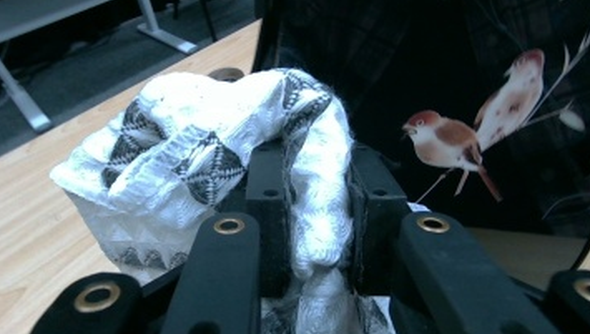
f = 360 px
Operator: What's the z-distance of pixel (319, 173) from the camera?
Robot: Close to 9.0 centimeters.
Operator: Range to pixel (12, 191)?
Robot: Around 34.0 centimeters.
Operator: depth of pixel (50, 27)
Robot: Somewhere near 179.9 centimeters.
Operator: What's the depth to pixel (130, 321)?
Robot: Estimated at 5.4 centimeters.
Operator: At what distance from the camera does pixel (118, 14) appear?
Robot: Somewhere near 202.2 centimeters.
Operator: Work out which of pixel (343, 198) and pixel (12, 196) is closer to the camera.
Robot: The closer one is pixel (343, 198).
Operator: So how far is pixel (12, 196) from pixel (130, 321)?
Robot: My estimate is 37.3 centimeters.
